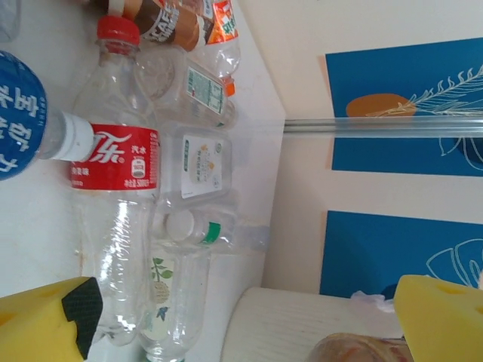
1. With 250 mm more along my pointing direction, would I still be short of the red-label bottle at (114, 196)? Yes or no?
No
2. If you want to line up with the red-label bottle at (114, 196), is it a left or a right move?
left
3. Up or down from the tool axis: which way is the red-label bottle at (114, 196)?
Down
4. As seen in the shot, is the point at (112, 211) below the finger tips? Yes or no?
No
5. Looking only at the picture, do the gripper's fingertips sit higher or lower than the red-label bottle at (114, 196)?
Lower
